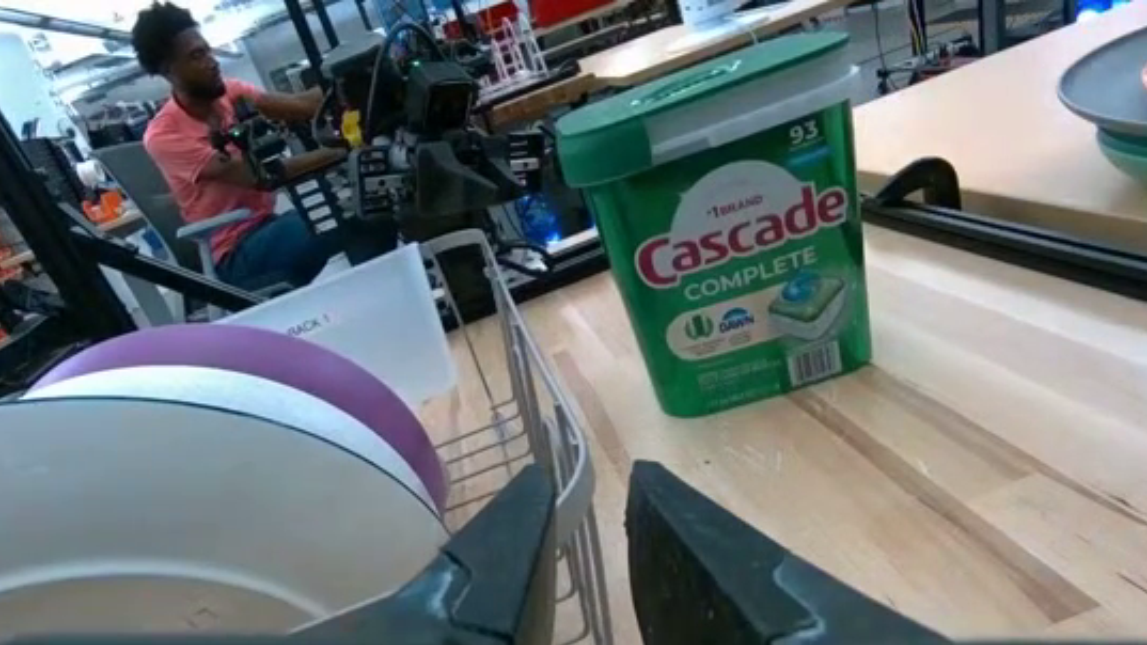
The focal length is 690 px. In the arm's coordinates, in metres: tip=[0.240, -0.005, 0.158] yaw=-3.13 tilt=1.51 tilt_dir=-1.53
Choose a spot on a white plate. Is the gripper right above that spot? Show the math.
White plate: at (50, 520)
Where the gripper would land: below the image
Error right in the image: about -0.124 m
Error up in the image: about 0.038 m
Image right, in the arm's axes = (cos(yaw), sin(yaw)) = (cos(-3.13), sin(-3.13)) = (-1.000, -0.012)
Image up, in the arm's axes = (-sin(yaw), cos(yaw)) = (0.012, -1.000)
Move = error right * image right + error up * image up = -0.124 * (-1.000, -0.012) + 0.038 * (0.012, -1.000) = (0.124, -0.037) m
Target = tip + move = (0.240, -0.005) + (0.124, -0.037) = (0.364, -0.042) m
Distance to move = sqrt(0.124^2 + (-0.037)^2) = 0.129 m
Lined up (within 0.02 m)? 0.129 >= 0.02, so no
